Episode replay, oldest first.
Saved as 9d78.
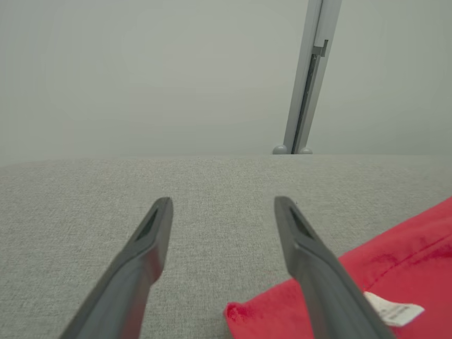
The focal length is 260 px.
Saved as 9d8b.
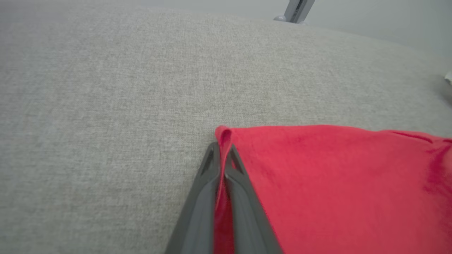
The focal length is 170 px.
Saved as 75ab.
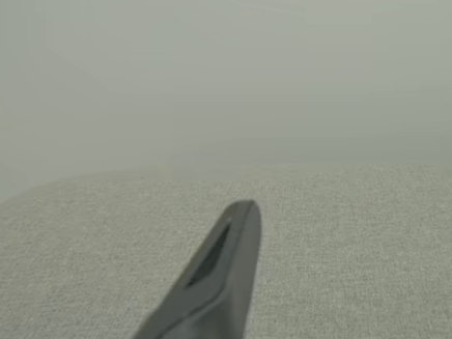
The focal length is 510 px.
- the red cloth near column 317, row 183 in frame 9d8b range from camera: 10 cm.
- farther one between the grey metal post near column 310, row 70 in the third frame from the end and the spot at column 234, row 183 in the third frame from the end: The grey metal post near column 310, row 70 in the third frame from the end.
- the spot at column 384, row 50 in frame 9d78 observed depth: 59 cm.
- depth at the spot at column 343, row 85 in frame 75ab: 77 cm.
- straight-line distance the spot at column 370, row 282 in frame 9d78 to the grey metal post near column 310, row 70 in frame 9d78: 57 cm.
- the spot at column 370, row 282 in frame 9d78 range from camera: 16 cm.
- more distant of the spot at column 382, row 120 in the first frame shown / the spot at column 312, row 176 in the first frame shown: The spot at column 382, row 120 in the first frame shown.
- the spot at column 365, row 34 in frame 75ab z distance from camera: 72 cm.
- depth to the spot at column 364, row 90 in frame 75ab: 76 cm.
